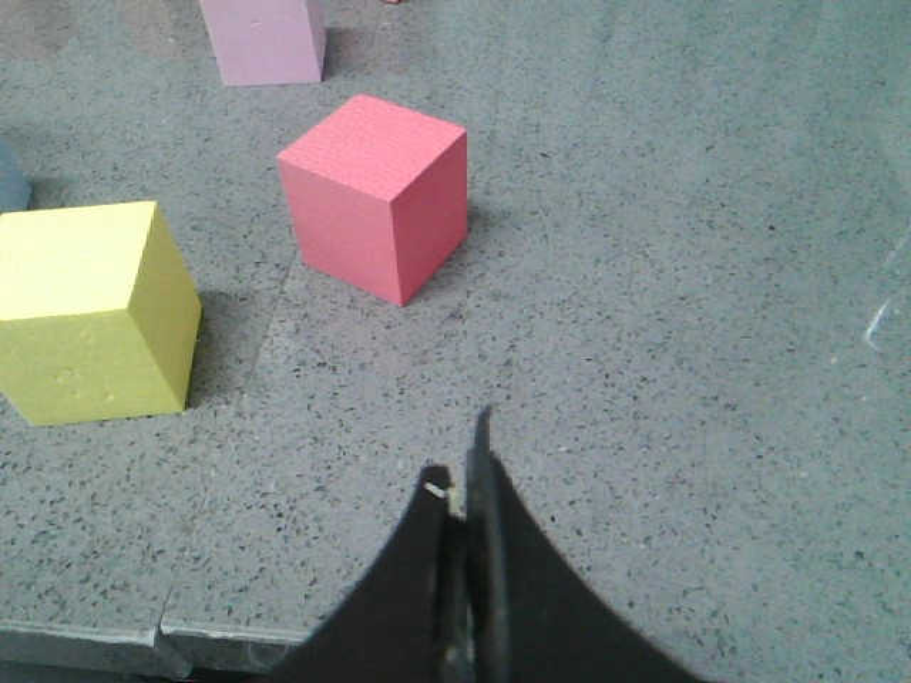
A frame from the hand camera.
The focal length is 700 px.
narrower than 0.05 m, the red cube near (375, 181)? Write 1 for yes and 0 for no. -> 0
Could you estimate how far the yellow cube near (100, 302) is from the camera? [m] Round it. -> 0.24
